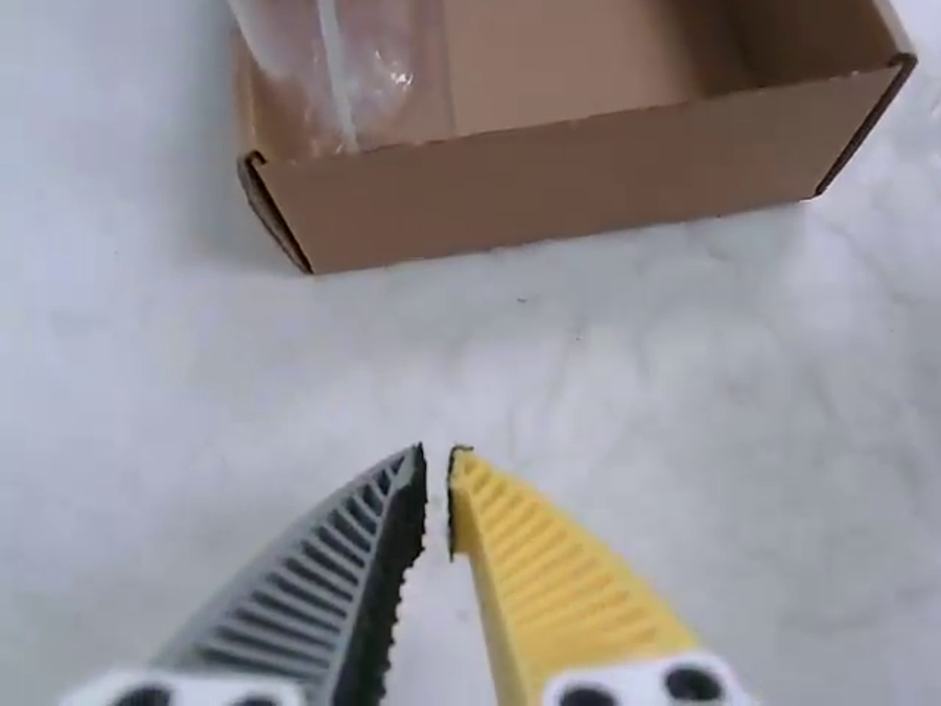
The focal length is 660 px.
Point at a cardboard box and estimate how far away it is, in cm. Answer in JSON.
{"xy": [559, 190], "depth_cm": 16.8}
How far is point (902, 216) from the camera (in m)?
0.193
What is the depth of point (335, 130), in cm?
15.2
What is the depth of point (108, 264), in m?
0.194
